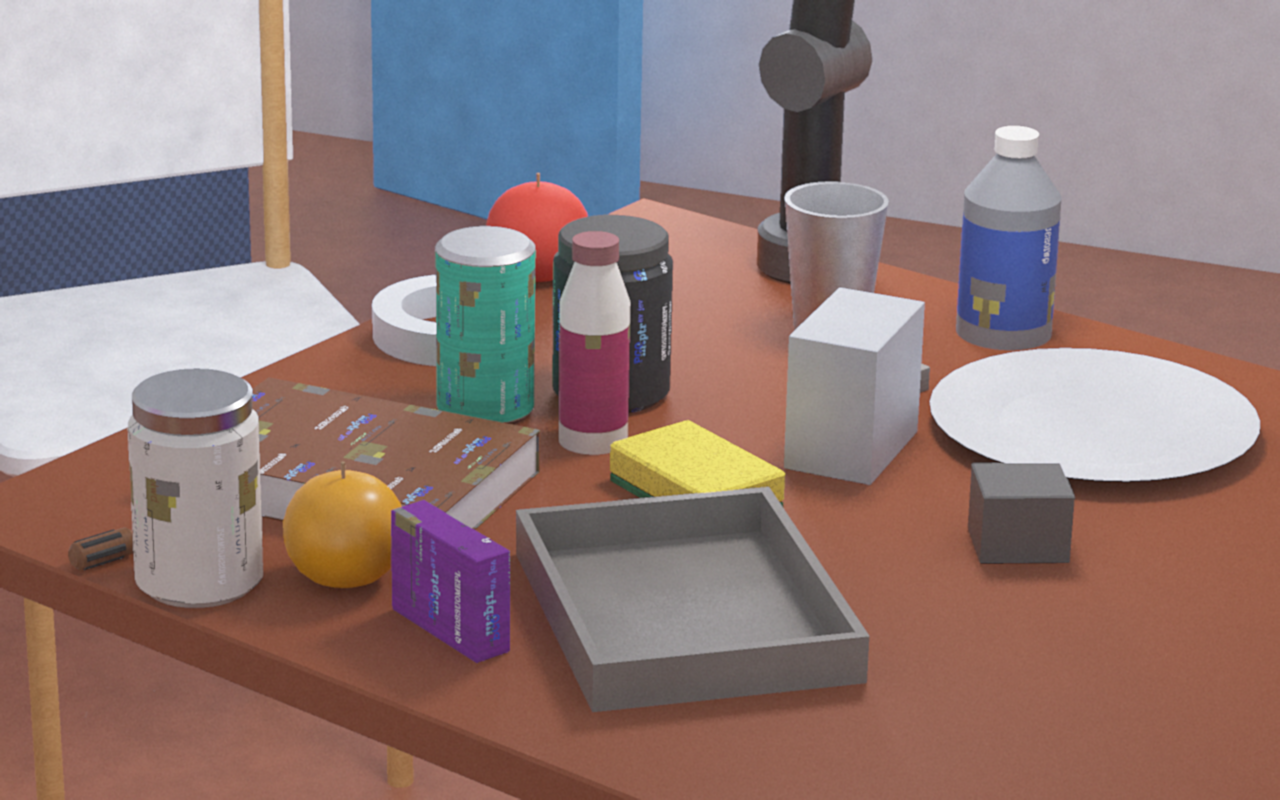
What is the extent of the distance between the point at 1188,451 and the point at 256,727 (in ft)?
5.526

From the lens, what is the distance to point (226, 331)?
341.4 centimetres

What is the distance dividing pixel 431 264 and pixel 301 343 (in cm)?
150.1

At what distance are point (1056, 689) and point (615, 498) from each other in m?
0.352

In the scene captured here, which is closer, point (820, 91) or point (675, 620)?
point (675, 620)

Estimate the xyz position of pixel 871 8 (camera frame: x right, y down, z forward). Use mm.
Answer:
(360, -608, 4991)

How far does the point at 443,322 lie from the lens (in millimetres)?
2128

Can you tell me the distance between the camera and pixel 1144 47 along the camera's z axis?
485.6 centimetres

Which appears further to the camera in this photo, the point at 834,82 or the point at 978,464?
the point at 834,82

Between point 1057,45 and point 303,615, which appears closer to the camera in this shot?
point 303,615

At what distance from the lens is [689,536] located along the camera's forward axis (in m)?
1.992

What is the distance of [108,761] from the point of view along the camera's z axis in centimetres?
349.1

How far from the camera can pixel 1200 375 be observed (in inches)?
87.29

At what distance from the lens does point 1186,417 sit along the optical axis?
7.127 ft

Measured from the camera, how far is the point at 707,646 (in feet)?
6.107

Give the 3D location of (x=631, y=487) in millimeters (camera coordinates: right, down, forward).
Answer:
(-5, 56, 2055)

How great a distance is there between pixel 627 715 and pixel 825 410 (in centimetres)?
34.9
